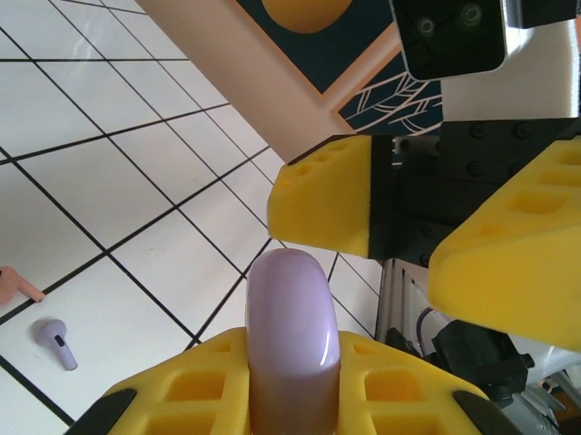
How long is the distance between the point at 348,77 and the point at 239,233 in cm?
36.8

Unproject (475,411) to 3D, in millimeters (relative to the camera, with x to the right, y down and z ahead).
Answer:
(32, 33, 61)

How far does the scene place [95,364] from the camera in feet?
0.757

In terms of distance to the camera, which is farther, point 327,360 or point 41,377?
point 41,377

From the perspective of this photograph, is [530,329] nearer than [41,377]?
Yes

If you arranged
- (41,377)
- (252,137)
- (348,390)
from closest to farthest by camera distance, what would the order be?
(348,390) → (41,377) → (252,137)

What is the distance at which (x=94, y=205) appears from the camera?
0.994 feet

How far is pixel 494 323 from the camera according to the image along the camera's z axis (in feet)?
0.262

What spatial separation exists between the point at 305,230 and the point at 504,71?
0.335 feet

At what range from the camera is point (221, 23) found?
643mm

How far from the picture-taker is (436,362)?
41.2cm

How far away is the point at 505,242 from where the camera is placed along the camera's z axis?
7.5 cm

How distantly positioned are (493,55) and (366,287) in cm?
46.8

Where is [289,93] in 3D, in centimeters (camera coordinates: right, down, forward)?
(0.1, -23.1, 65.8)

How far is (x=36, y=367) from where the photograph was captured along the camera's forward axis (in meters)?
0.208

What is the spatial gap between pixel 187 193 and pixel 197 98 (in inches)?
8.51

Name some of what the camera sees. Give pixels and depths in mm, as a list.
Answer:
- lavender charging case (292, 336): 70 mm

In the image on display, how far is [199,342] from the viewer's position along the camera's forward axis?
0.295m
